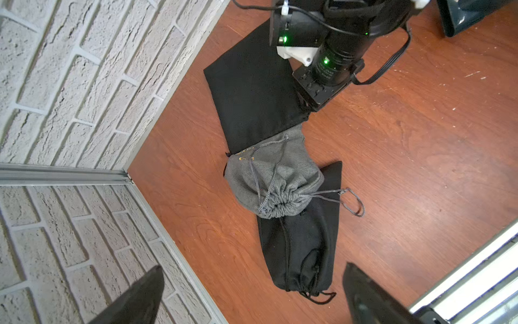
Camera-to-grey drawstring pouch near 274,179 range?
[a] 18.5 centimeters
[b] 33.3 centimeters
b

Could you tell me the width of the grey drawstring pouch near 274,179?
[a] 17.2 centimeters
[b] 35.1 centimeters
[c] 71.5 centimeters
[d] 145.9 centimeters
a

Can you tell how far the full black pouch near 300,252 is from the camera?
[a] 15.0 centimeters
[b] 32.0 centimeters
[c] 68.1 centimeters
b

